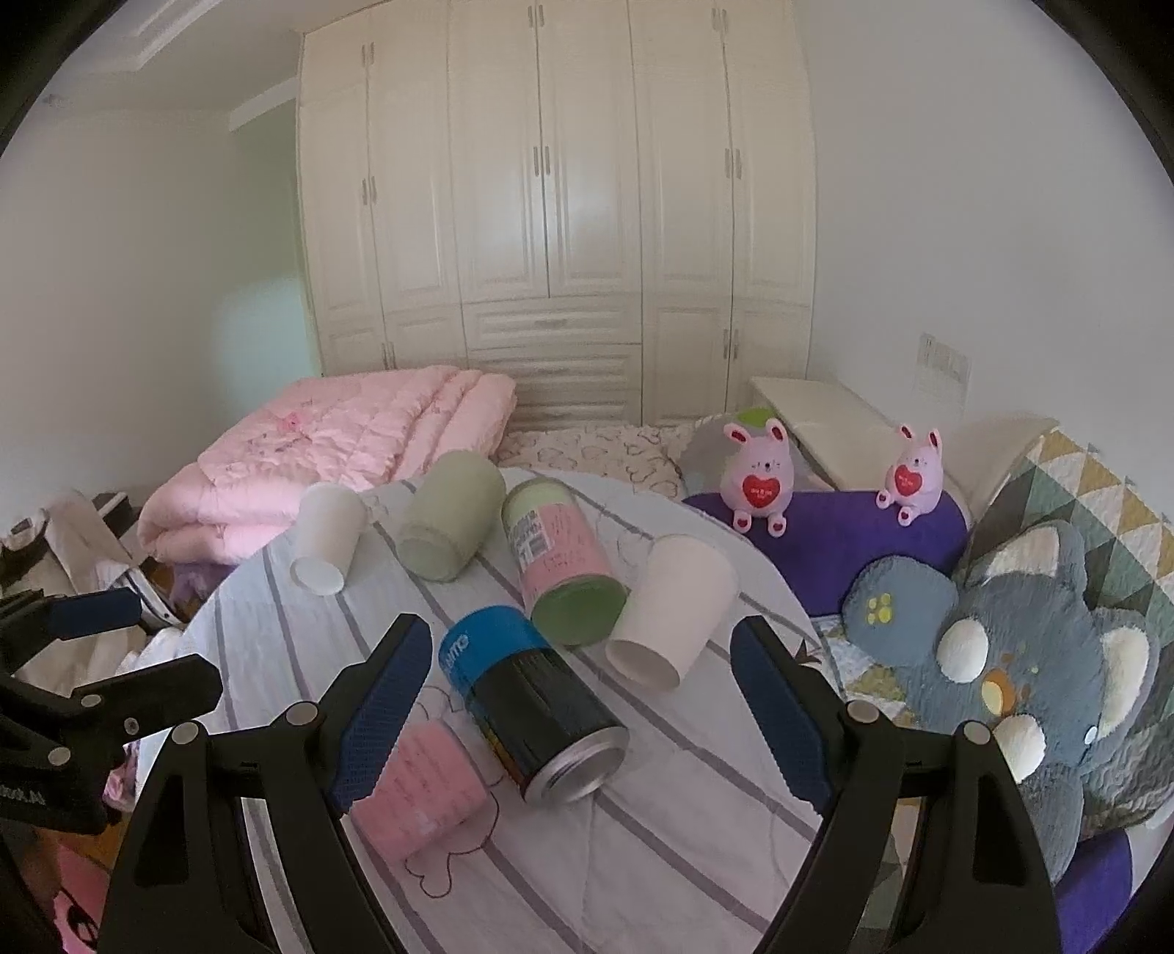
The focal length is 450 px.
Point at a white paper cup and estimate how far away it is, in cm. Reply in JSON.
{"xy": [687, 591], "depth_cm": 27.0}
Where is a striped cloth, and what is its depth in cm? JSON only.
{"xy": [687, 853], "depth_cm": 17.7}
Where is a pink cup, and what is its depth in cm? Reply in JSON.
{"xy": [430, 787], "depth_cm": 17.5}
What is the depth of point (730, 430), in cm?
63.1
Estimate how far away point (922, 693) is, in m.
0.486
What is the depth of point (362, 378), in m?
1.498
